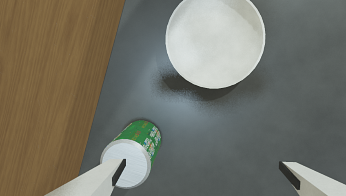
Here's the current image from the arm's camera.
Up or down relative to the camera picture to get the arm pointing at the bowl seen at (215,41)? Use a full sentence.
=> In the wrist camera image, pointing straight at the bowl requires the gripper to move up.
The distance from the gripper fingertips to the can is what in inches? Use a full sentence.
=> The gap between the jaw tips and the can is about 7.8 inches.
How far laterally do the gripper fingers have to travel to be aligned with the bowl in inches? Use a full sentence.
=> The sideways correction needed to align the end effector with the bowl is 1.5 inches to the right.
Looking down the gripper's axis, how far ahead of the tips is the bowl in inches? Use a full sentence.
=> Ignoring sideways offset, the bowl is ahead of the fingertips along the tool axis by 11.5 inches.
